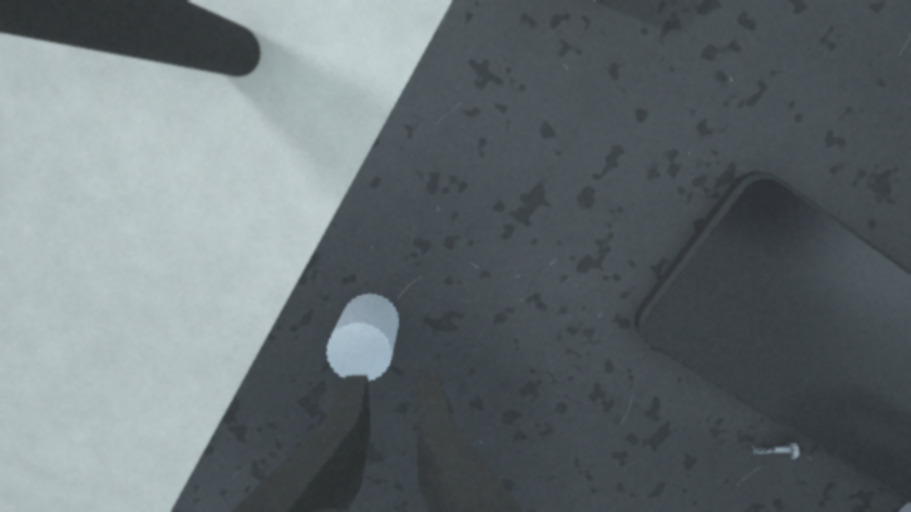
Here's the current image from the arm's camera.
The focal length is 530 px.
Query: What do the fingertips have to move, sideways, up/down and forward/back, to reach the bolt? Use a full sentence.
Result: The TCP reaches the bolt after a tool-frame translation of 15.8 cm right, 6.1 cm down and 5.6 cm forward.
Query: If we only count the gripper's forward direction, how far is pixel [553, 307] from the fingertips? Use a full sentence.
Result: The fingertips would draw level with pixel [553, 307] after a forward move of 6.5 cm.
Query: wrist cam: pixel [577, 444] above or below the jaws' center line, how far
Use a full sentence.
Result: Aligning the fingers with pixel [577, 444], as seen in the wrist camera, takes a vertical move of 6.0 cm down.
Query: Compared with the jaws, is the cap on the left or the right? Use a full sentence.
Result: Relative to the gripper, the cap is on the left.
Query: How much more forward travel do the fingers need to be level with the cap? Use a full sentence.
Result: Counting only the direction the gripper points, the cap is ahead of the jaw tips by 3.7 cm.
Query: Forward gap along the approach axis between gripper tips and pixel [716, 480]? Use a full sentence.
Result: For the fingertips to be even with pixel [716, 480], the arm must advance 6.1 cm.
